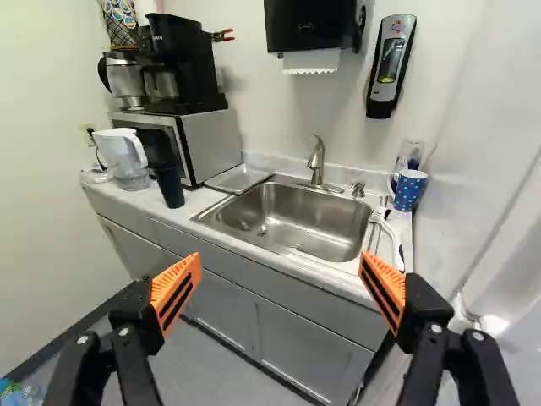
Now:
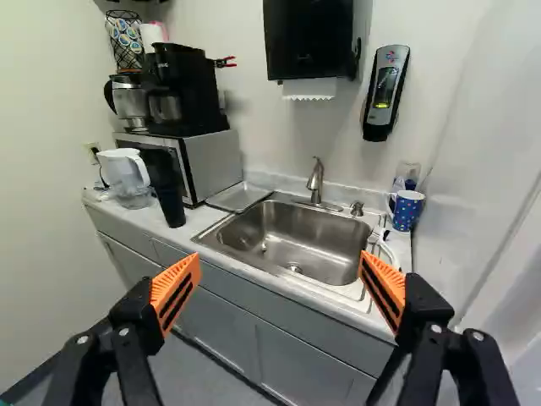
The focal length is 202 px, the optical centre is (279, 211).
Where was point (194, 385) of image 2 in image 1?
[197, 362]
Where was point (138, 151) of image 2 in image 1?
[134, 131]
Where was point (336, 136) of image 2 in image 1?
[338, 115]
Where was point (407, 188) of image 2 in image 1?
[409, 167]
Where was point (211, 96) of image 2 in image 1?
[208, 71]
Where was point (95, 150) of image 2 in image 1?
[91, 131]
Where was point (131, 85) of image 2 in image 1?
[126, 62]
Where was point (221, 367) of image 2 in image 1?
[223, 346]
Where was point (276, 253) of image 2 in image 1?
[277, 235]
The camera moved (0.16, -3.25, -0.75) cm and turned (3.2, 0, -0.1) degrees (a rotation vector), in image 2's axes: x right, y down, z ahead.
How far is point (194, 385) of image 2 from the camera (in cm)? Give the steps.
In image 1: (197, 362)
Lens distortion: small
Without the rotation = (197, 362) rotated by (-3.2, 0, 0.1) degrees = (193, 380)
Shift in y = 380 − 385 = -5 px, too small to triangulate
Depth ≈ 100.4 cm
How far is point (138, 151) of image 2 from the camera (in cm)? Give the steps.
In image 1: (134, 131)
Lens distortion: small
Without the rotation = (134, 131) rotated by (-3.2, 0, 0.1) degrees = (137, 144)
Shift in y = 144 − 151 = -7 px, too small to triangulate
Depth ≈ 88.1 cm
